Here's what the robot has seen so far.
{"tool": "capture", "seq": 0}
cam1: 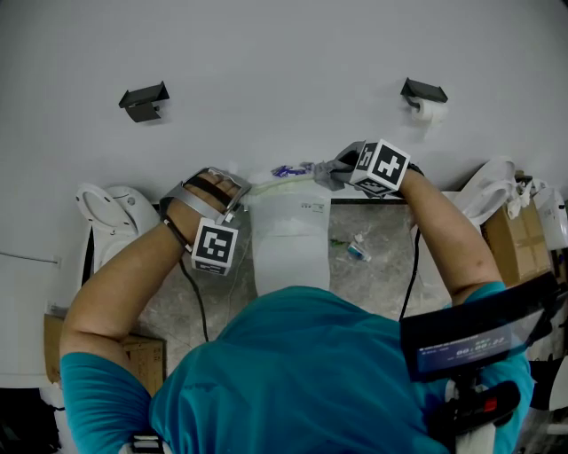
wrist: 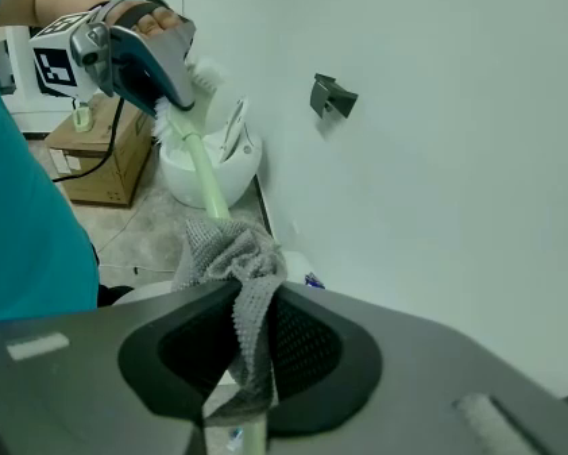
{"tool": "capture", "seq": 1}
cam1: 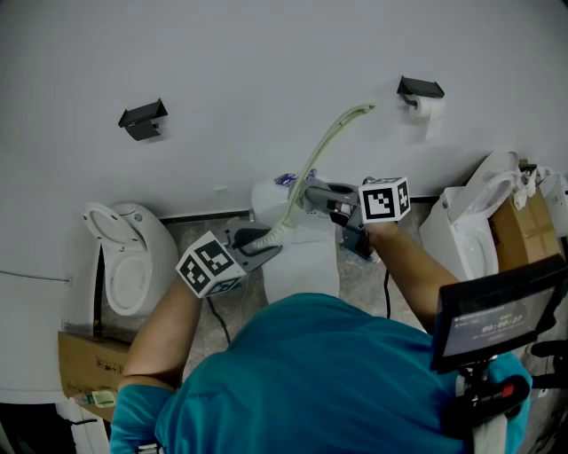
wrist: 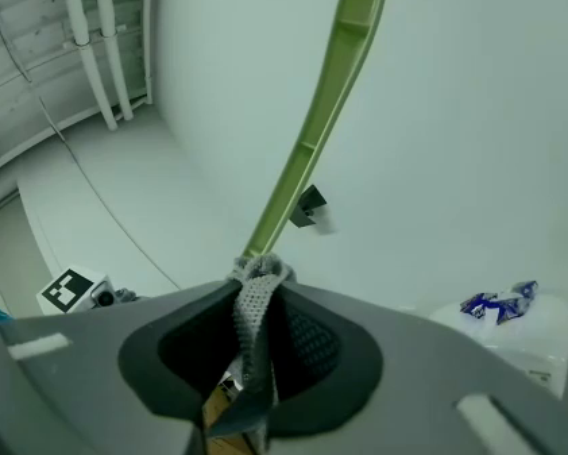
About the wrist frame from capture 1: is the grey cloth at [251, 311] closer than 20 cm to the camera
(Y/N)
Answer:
Y
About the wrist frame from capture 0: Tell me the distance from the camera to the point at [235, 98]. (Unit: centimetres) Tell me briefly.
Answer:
151.4 cm, roughly.
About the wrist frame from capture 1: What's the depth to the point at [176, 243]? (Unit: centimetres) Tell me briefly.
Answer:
160.6 cm or so.
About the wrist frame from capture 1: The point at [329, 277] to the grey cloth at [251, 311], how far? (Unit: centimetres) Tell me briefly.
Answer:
I get 118.8 cm.
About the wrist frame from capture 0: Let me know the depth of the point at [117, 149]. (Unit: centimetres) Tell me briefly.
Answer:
The depth is 87.9 cm.
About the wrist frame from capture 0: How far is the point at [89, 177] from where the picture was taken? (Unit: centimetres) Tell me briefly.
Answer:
94.6 cm, roughly.
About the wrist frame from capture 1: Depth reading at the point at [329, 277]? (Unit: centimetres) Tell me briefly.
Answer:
About 122.4 cm from the camera.
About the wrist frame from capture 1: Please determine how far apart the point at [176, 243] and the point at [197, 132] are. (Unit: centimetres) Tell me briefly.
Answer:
93.5 cm or so.
